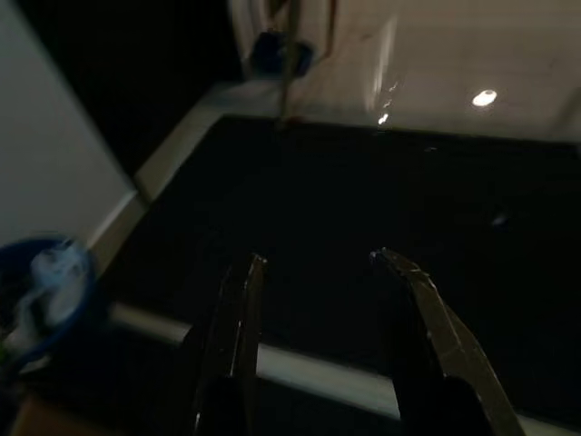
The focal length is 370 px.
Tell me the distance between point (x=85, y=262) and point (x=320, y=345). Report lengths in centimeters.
54.6 cm
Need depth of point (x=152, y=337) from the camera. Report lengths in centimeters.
94.6 cm
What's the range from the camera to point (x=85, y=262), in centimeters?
78.1 cm
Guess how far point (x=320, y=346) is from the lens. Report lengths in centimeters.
87.7 cm
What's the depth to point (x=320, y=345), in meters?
0.879 m
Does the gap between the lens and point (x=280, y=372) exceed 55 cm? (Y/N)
Y
